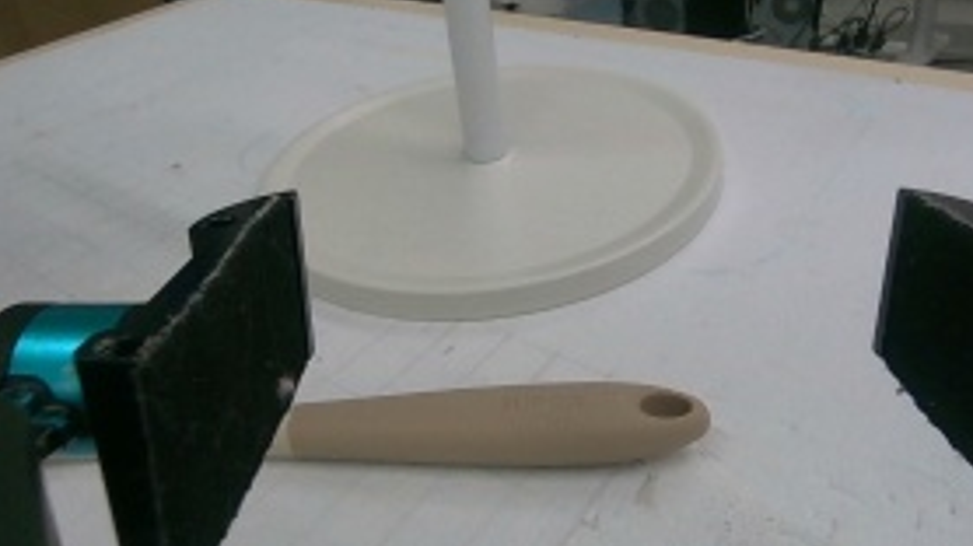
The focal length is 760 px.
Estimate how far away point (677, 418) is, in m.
0.20
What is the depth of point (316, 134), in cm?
38.5
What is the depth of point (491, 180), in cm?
32.8
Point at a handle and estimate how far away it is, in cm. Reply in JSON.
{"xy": [582, 425], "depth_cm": 20.1}
